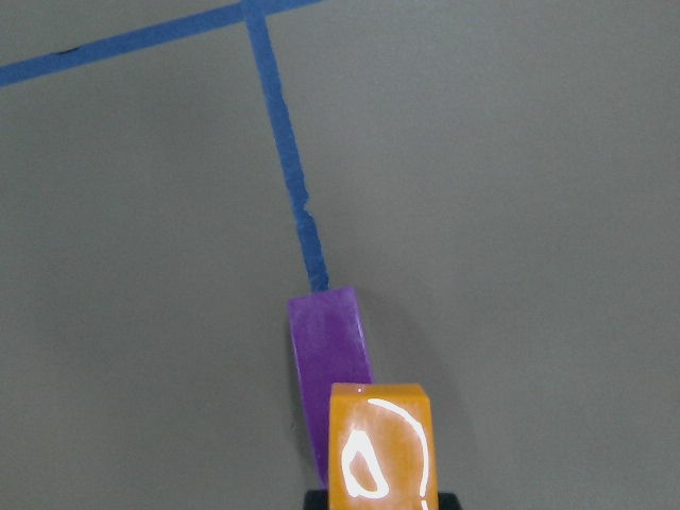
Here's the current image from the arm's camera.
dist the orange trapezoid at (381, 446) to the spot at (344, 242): 11.2 cm
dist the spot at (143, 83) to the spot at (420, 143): 14.2 cm
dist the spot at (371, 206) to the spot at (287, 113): 6.3 cm
